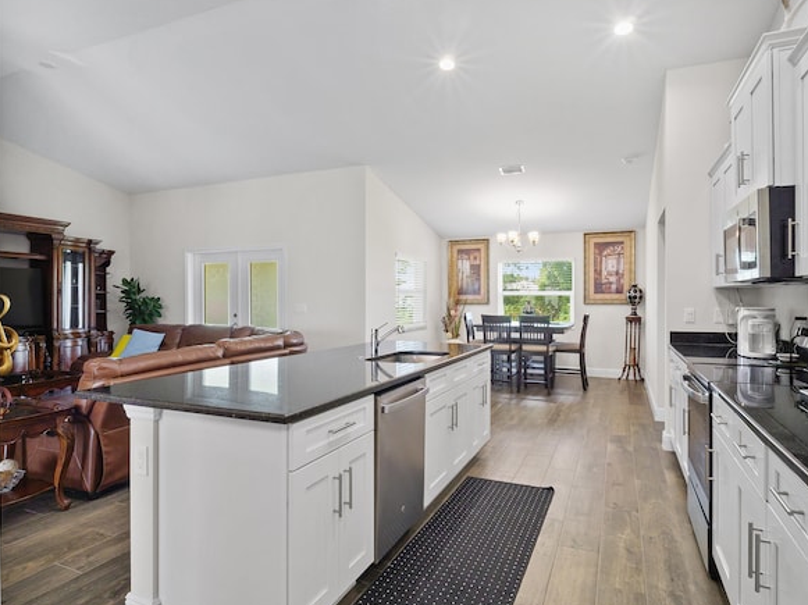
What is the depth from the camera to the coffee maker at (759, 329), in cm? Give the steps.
Edge pixels: (756, 307), (756, 359)
True span across the view ≈ 31.3 cm
Span in pixels = 359 − 307 = 52 px
Focal length ≈ 490 px
Distance from the camera = focal length × true span ÷ span in pixels = 490 × 31.3 ÷ 52 = 294.9 cm
